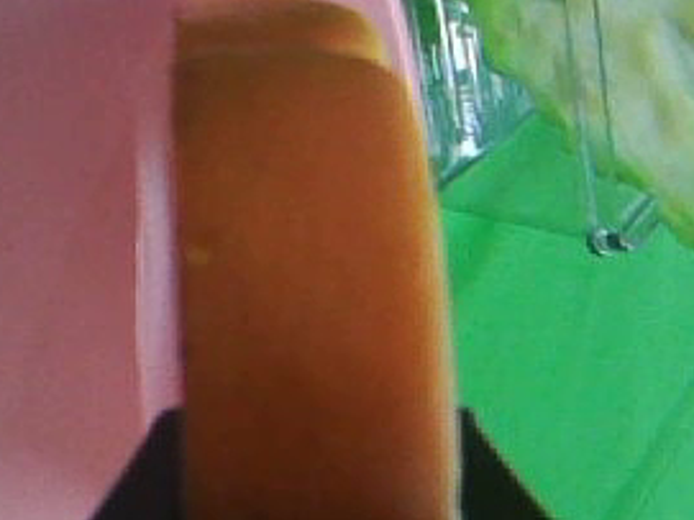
depth of the point at (341, 244) I'd say 0.08 m.
So is the point at (636, 149) further from the camera than 0.49 m, would you say? No
Could you estimate how far the point at (385, 295) is from the camera? About 0.08 m from the camera.
In this picture, how far from the camera is the point at (329, 193)? Somewhere near 0.09 m.
depth from camera for the point at (249, 341) Its depth is about 0.08 m.
Depth reading at the point at (216, 336)? 0.08 m or so.
Let me know the depth of the point at (505, 298). Around 0.33 m.
Can you estimate how far the point at (329, 193) is from the point at (505, 298)? That's roughly 0.25 m.
